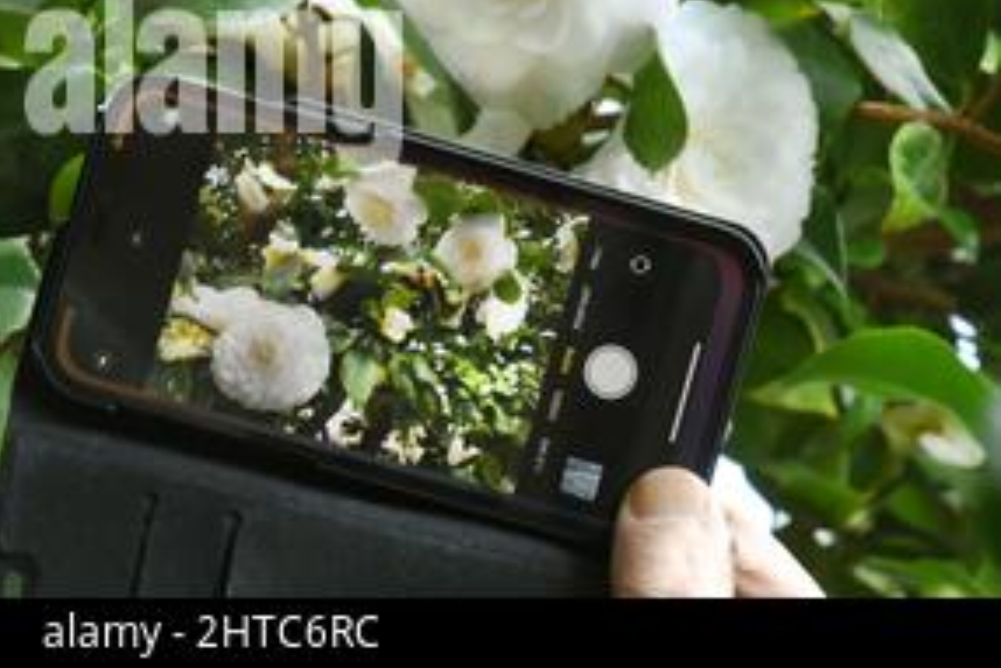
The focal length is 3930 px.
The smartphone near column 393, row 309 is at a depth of 0.910 metres.
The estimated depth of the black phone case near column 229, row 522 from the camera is 0.872 metres.
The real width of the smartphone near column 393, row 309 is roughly 0.078 metres.
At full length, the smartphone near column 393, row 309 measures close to 0.156 metres.
